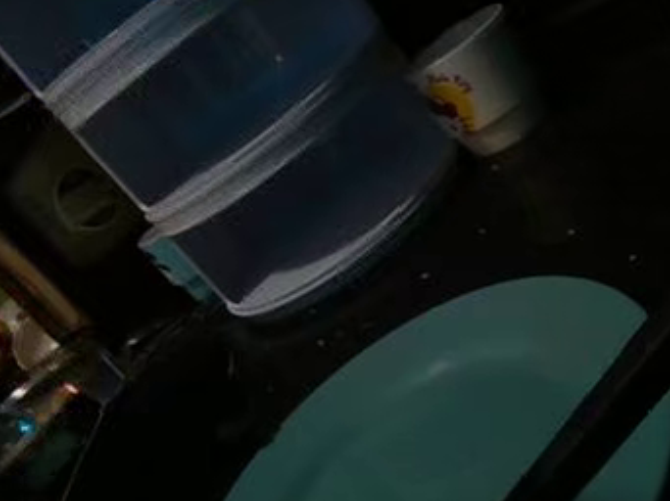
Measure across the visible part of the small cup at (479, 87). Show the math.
Physical size ≈ 7.1 cm
Edges: (437, 117), (520, 59)
Size in pixels = sqrt((520 - 437)^2 + (117 - 59)^2) = 101 px
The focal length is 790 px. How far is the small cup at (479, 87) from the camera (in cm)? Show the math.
Depth = focal length * physical size / size in pixels = 790 * 7.1 / 101 = 55.5 cm
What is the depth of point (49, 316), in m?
0.812
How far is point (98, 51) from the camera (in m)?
0.501
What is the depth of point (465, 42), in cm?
53.7
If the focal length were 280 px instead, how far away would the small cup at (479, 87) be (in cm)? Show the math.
Depth = focal length * physical size / size in pixels = 280 * 7.1 / 101 = 19.7 cm
